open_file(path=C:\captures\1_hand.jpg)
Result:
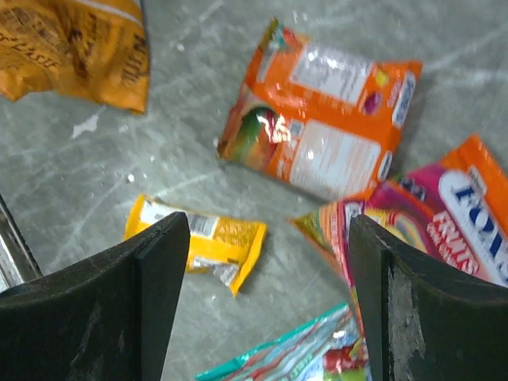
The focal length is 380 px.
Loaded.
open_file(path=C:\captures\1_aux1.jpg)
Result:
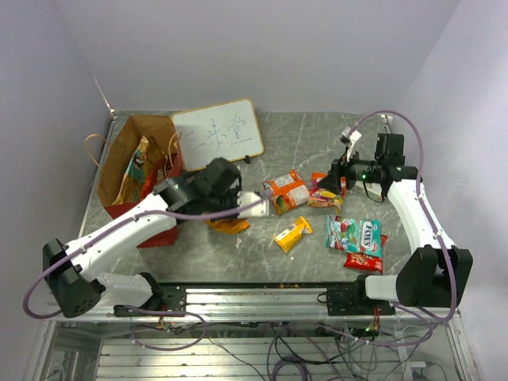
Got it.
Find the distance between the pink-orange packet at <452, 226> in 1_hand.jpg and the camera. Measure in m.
From the lens, the pink-orange packet at <452, 226> in 1_hand.jpg is about 0.263 m away.
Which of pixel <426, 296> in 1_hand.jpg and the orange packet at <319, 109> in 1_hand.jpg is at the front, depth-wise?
Between pixel <426, 296> in 1_hand.jpg and the orange packet at <319, 109> in 1_hand.jpg, the one closer to the camera is pixel <426, 296> in 1_hand.jpg.
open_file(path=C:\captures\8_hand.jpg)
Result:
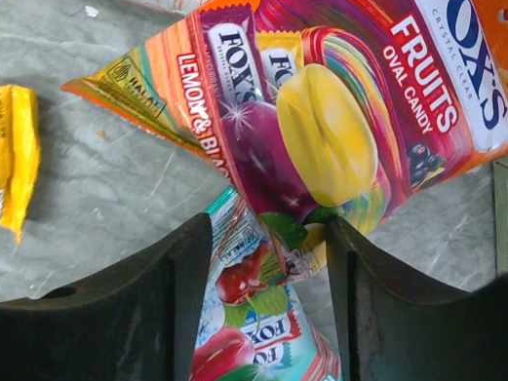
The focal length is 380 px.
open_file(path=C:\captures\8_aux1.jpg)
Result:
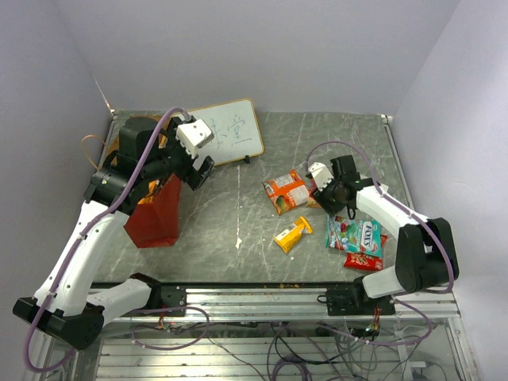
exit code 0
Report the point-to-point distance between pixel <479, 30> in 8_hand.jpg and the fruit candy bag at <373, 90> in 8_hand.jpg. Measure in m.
As the crow flies, pixel <479, 30> in 8_hand.jpg to the fruit candy bag at <373, 90> in 8_hand.jpg is 0.059 m.
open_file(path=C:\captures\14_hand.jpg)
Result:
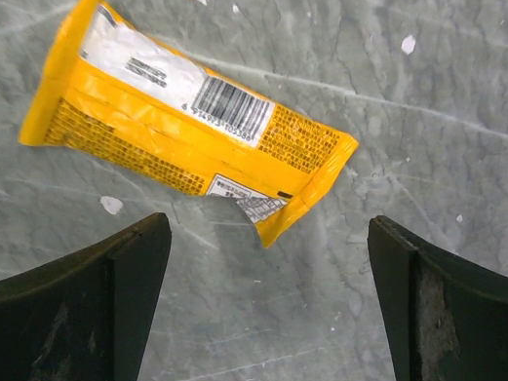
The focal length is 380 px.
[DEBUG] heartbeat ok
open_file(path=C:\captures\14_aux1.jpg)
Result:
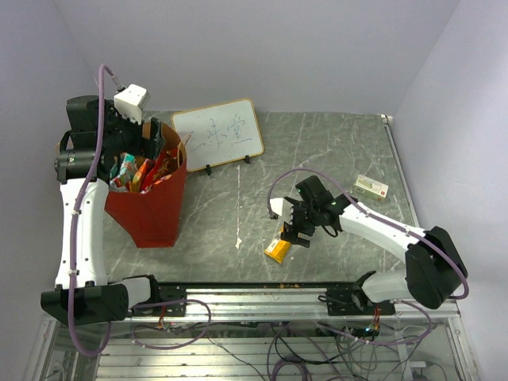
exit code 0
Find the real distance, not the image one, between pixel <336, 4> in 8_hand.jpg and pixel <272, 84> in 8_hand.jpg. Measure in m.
The segment joining pixel <336, 4> in 8_hand.jpg and pixel <272, 84> in 8_hand.jpg has a length of 0.036 m.
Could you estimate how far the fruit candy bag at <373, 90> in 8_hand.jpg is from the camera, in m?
The distance between the camera and the fruit candy bag at <373, 90> in 8_hand.jpg comes out to 0.130 m.
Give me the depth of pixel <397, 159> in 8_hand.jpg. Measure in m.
Measured from the camera, pixel <397, 159> in 8_hand.jpg is 0.140 m away.
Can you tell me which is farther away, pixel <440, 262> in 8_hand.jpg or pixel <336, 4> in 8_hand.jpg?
Checking pixel <440, 262> in 8_hand.jpg against pixel <336, 4> in 8_hand.jpg, the farther from the camera turns out to be pixel <440, 262> in 8_hand.jpg.
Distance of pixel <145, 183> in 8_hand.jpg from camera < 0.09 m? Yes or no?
No
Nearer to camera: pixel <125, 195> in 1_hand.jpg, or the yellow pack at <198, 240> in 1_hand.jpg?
Out of pixel <125, 195> in 1_hand.jpg and the yellow pack at <198, 240> in 1_hand.jpg, closest to the camera is the yellow pack at <198, 240> in 1_hand.jpg.
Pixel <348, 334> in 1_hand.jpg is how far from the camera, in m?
From where the picture was taken, pixel <348, 334> in 1_hand.jpg is about 0.299 m away.
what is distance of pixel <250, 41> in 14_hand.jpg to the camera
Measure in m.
Along the camera's viewing axis, pixel <250, 41> in 14_hand.jpg is 0.167 m out.
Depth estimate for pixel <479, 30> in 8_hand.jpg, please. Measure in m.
The scene depth at pixel <479, 30> in 8_hand.jpg is 0.144 m.
